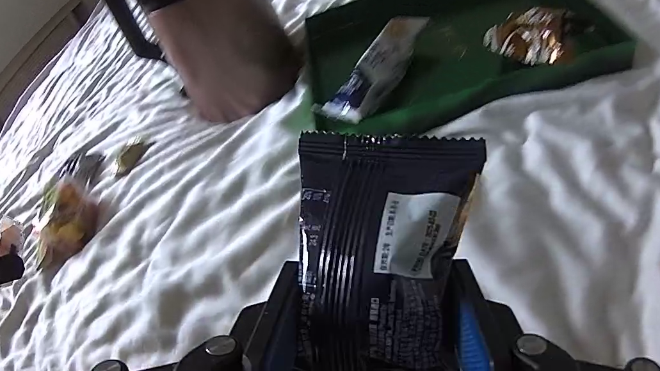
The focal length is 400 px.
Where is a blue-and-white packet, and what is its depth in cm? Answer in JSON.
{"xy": [380, 66], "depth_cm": 33.5}
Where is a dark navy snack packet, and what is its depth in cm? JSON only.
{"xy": [367, 246], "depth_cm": 10.4}
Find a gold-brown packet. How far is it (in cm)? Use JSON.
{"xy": [533, 35], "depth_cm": 31.3}
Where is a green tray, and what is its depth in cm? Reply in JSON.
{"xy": [447, 112], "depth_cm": 31.0}
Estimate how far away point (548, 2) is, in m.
0.403
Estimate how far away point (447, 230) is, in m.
0.106
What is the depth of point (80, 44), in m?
0.909
